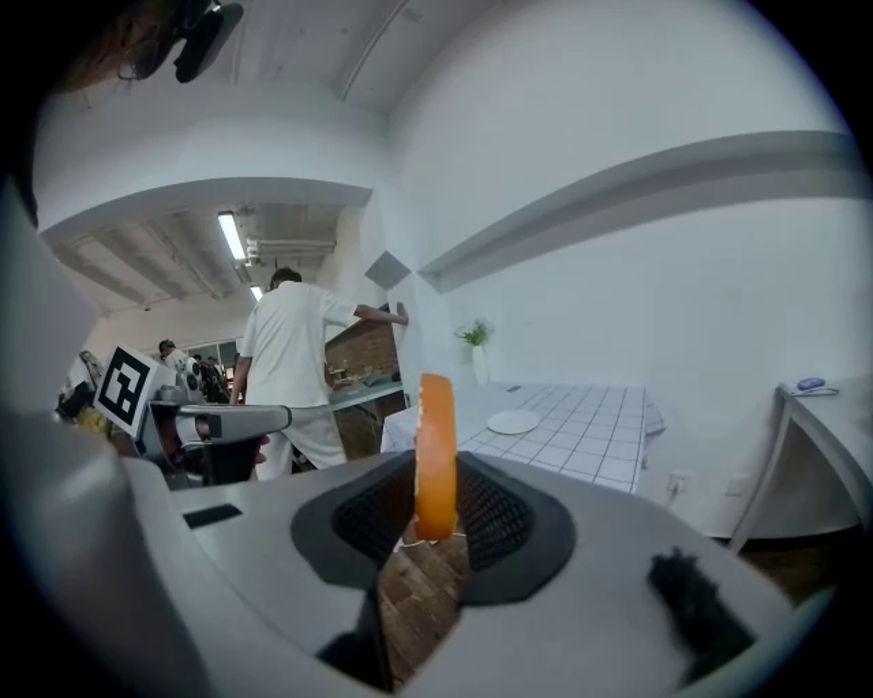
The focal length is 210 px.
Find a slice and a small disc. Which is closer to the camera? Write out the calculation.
Slice: pixel (434, 457), depth ≈ 10.2 cm
Small disc: pixel (514, 424), depth ≈ 55.7 cm
Compare the depths: 10.2 < 55.7
Closer: slice
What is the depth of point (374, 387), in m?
1.60
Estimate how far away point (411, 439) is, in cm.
63.7
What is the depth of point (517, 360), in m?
0.97
